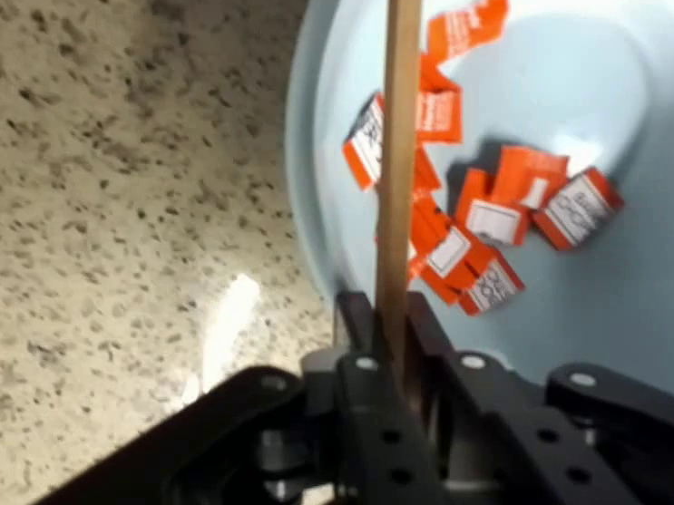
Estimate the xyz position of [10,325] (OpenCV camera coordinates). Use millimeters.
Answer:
(-101, 23, 197)

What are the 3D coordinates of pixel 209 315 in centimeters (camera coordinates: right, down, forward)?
(-4.5, 2.2, 22.7)

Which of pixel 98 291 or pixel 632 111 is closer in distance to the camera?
pixel 98 291

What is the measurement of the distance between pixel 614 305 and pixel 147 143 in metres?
0.173

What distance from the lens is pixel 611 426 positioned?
4.62 inches

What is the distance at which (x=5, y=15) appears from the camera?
18.0 centimetres

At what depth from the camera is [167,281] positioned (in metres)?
0.218

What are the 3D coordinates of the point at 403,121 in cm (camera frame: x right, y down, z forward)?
(1.4, -2.8, 14.4)

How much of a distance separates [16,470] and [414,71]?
175 millimetres

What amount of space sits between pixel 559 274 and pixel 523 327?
26 mm

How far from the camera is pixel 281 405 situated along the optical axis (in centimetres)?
11.5

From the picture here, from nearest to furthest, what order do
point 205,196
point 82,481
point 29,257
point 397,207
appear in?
point 82,481 → point 397,207 → point 29,257 → point 205,196

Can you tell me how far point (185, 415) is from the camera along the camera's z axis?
0.108 metres

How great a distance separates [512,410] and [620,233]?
169mm

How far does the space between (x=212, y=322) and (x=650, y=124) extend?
17.2 centimetres

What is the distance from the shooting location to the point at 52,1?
0.185m

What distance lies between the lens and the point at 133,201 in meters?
0.207

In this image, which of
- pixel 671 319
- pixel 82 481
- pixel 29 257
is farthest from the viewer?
pixel 671 319

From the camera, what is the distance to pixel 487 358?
0.134 metres

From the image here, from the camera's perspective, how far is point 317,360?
0.460 feet

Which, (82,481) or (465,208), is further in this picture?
(465,208)
